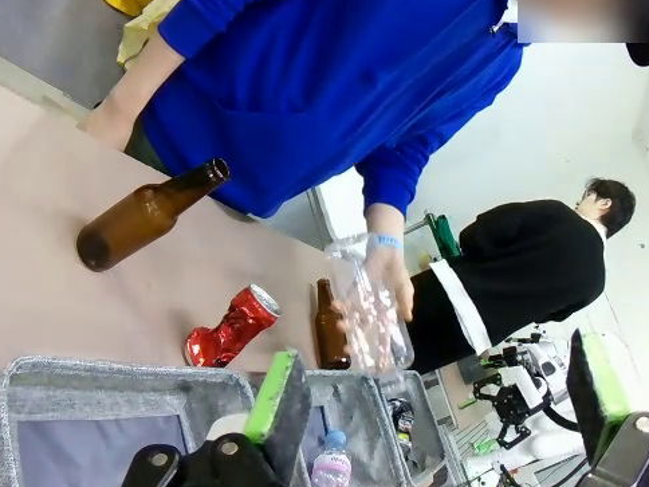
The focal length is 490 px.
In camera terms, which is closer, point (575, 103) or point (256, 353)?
point (256, 353)

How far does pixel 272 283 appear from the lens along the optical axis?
857 millimetres

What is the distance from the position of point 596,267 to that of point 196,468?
1.39m

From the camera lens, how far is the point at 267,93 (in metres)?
0.66

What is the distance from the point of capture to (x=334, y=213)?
1.33m

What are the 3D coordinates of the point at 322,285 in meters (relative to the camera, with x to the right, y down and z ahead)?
(-0.004, 0.084, 0.978)

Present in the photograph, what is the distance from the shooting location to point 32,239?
0.43m

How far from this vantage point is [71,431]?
368 mm

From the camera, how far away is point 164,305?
1.893 ft

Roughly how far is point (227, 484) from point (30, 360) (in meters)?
0.30

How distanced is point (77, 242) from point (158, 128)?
0.992 ft

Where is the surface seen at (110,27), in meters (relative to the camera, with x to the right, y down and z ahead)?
(-1.031, -1.008, 2.000)

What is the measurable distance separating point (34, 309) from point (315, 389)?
452 millimetres

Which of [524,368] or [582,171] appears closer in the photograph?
[524,368]

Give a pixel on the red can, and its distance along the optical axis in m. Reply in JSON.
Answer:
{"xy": [231, 326], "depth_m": 0.545}

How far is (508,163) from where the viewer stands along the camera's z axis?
331.6cm

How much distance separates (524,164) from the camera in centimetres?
334.8

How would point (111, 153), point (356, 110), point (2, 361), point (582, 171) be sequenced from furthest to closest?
point (582, 171)
point (356, 110)
point (111, 153)
point (2, 361)
